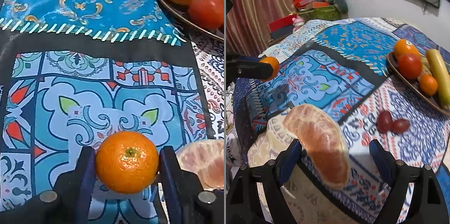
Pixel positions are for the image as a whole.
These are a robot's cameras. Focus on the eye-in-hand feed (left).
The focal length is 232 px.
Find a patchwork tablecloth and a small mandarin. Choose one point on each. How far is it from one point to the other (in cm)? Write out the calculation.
Patchwork tablecloth: at (67, 2), depth ≈ 24.4 cm
Small mandarin: at (127, 166), depth ≈ 10.7 cm
Offset across the image ≈ 15.6 cm
Depth offset = 24.4 − 10.7 = 13.7 cm
Total distance = √(offset across the image² + depth offset²) = √(15.6² + 13.7²) = 20.8 cm
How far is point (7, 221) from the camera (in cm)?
6.2
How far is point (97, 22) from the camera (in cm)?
24.6
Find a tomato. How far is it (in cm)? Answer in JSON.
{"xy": [207, 9], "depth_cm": 24.1}
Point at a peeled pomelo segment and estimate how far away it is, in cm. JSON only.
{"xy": [222, 166], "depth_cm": 17.2}
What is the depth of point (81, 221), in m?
0.074
